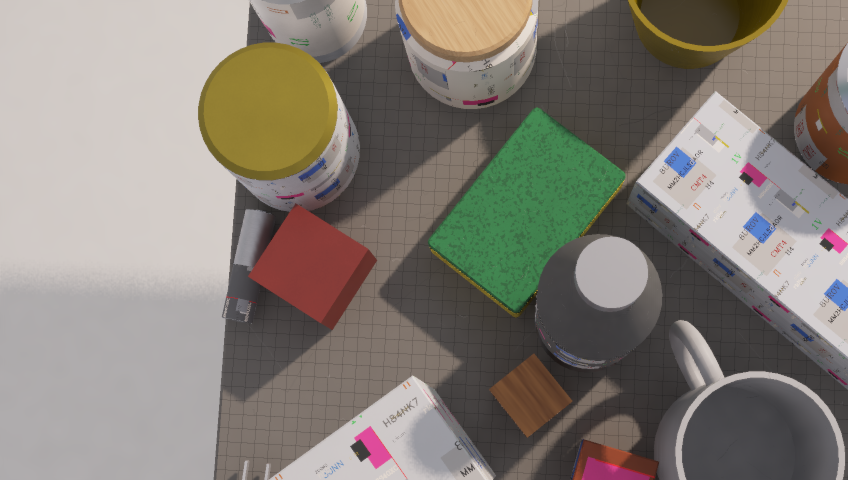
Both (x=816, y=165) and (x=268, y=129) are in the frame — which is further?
(x=816, y=165)

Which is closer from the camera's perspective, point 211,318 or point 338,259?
point 338,259

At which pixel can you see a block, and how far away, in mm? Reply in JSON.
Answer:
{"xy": [530, 395], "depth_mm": 762}

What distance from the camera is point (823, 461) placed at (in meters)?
0.71

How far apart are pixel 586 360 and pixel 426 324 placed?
0.470 feet

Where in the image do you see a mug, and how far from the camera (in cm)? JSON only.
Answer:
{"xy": [743, 423], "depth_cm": 79.4}

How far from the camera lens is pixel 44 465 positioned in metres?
1.70

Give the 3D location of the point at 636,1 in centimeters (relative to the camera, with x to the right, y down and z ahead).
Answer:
(12.2, -13.7, 80.7)

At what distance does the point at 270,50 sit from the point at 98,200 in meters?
1.06

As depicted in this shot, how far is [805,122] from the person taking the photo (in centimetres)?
78.3

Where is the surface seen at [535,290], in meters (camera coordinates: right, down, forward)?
(0.062, 0.028, 0.785)

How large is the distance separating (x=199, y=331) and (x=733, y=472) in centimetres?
102.8

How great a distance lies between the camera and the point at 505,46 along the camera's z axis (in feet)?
2.41

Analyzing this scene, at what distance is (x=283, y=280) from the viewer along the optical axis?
30.64 inches

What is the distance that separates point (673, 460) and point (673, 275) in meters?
0.15

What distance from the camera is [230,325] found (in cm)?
82.6

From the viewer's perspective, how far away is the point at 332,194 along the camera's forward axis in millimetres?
814

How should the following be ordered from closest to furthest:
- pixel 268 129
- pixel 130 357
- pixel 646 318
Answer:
pixel 646 318, pixel 268 129, pixel 130 357

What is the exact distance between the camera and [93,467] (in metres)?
1.70
